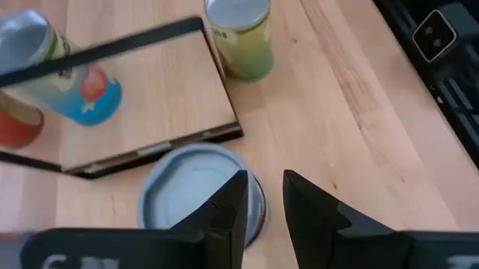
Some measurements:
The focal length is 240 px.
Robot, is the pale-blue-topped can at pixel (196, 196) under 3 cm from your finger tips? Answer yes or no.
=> no
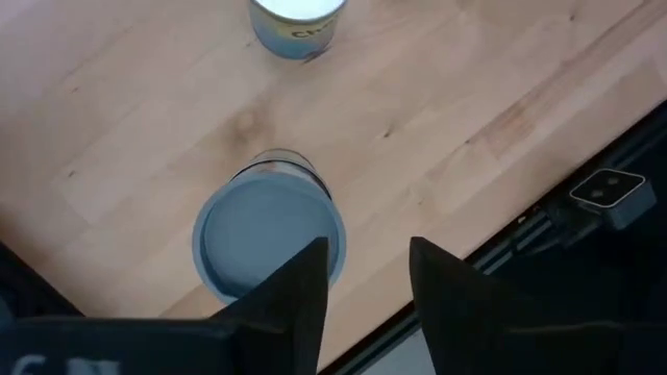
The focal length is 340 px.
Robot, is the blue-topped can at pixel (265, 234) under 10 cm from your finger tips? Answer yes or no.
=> yes
